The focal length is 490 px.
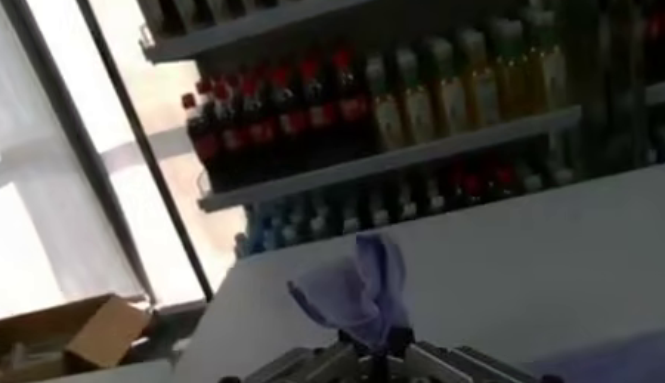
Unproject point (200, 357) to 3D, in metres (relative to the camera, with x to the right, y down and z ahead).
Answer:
(-0.126, 0.158, 0.460)

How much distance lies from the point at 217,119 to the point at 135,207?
1.012 metres

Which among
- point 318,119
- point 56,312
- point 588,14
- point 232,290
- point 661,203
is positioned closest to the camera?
point 661,203

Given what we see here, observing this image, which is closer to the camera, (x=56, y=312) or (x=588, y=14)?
(x=588, y=14)

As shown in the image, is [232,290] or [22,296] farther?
[22,296]

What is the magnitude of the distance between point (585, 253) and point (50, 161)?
1996 mm

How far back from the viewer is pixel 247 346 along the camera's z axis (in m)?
0.457

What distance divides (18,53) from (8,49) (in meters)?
0.038

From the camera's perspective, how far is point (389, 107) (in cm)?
107.9

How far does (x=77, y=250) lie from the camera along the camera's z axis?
6.760 ft

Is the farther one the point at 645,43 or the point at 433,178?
the point at 433,178

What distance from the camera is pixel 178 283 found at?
6.813 feet

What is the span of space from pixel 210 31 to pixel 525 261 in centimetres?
85.5

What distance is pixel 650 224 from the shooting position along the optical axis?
447mm

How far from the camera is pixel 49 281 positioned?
83.60 inches

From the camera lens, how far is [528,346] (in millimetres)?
356

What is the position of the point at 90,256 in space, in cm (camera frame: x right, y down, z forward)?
(-102.0, 27.6, 206.6)

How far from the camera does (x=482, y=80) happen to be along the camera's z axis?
1.044 m

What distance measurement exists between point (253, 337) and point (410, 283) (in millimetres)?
161

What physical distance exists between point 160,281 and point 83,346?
0.423m

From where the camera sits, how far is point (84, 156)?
1880 mm

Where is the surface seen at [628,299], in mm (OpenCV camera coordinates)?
(231, 84, 368)

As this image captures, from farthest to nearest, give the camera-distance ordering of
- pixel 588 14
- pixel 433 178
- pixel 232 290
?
1. pixel 433 178
2. pixel 588 14
3. pixel 232 290
